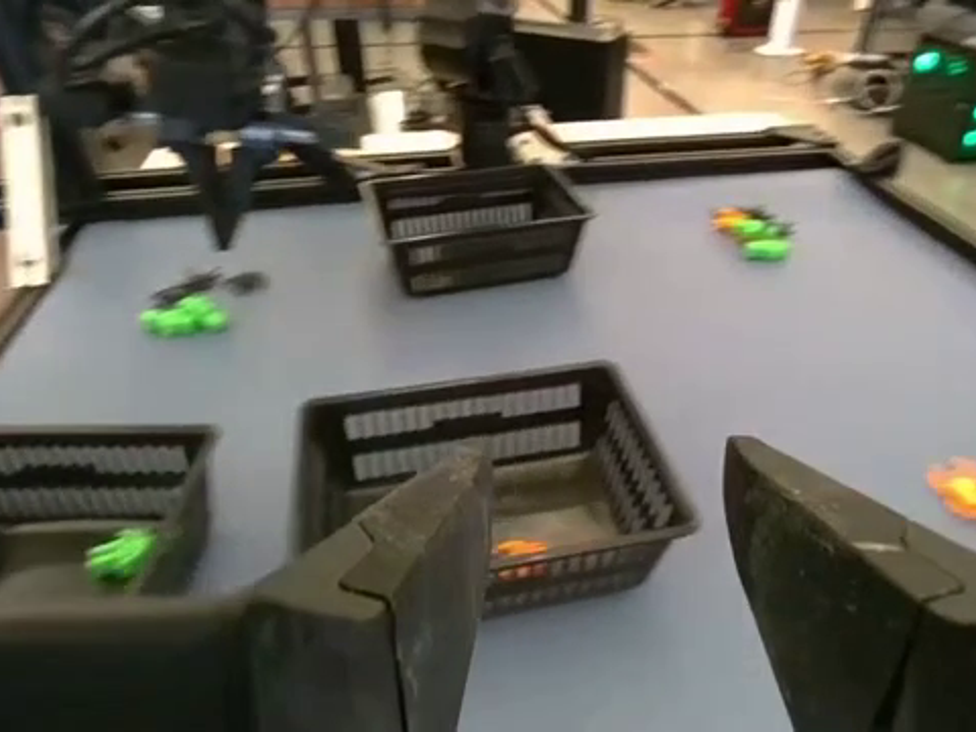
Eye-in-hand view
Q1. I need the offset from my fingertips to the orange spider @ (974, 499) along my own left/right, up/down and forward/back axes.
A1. Right by 0.207 meters, down by 0.125 meters and forward by 0.194 meters

